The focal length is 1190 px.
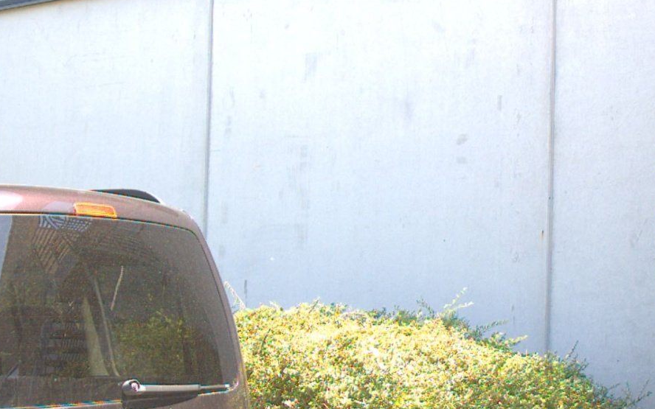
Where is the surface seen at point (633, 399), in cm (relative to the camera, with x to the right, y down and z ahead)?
(180, 109, 688)

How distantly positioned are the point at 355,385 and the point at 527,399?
77cm

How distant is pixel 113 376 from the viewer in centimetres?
450

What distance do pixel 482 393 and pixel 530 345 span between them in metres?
2.29

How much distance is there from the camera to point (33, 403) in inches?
145

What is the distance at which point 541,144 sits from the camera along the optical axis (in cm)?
742

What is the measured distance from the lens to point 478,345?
259 inches

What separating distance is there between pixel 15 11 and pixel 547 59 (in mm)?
4897

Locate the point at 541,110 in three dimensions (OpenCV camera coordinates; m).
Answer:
(1.35, -0.57, 7.45)

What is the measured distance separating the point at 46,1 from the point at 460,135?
14.1ft

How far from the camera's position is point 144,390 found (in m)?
3.87

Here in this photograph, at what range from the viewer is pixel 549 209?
24.1 ft

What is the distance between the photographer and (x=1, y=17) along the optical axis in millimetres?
10551

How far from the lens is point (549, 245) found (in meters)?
7.32

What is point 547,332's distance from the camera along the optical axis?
733 centimetres

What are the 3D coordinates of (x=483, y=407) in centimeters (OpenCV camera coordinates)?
(66, 82, 495)
